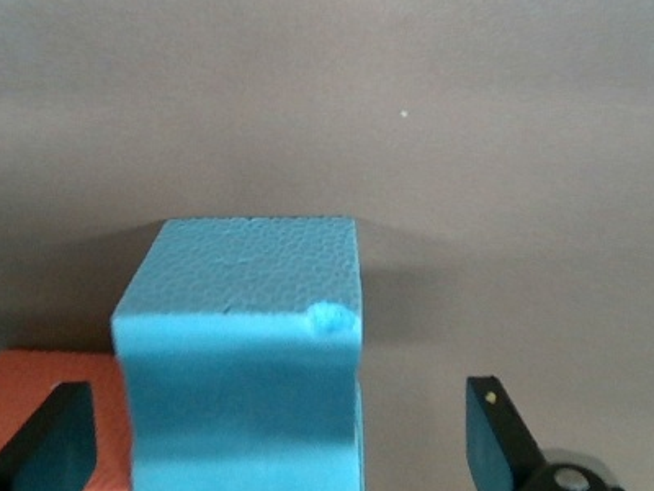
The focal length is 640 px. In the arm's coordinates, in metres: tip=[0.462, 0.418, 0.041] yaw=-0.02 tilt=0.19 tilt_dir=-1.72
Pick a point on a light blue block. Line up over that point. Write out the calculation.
Light blue block: at (237, 367)
Spot straight below the gripper: (282, 386)
Offset right in the picture ≈ -0.007 m
Offset up in the picture ≈ 0.020 m
Picture right, in the arm's axes = (cos(yaw), sin(yaw)) = (cos(-0.02), sin(-0.02)) = (1.000, -0.020)
Picture up, in the arm's axes = (-sin(yaw), cos(yaw)) = (0.020, 1.000)
Move = offset right · picture right + offset up · picture up = -0.007 · (1.000, -0.020) + 0.020 · (0.020, 1.000) = (-0.007, 0.020) m
New position = tip + move = (0.462, 0.418) + (-0.007, 0.020) = (0.455, 0.438) m
Distance to move = √((-0.007)² + 0.020²) = 0.021 m
Lined up already (within 0.02 m)? 0.021 ≥ 0.02, so no
